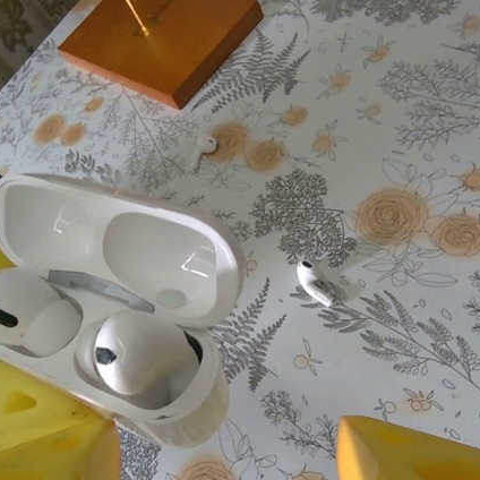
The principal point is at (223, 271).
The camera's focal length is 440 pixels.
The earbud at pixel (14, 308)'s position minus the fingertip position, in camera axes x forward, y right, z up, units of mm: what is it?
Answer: [-8, -42, 28]
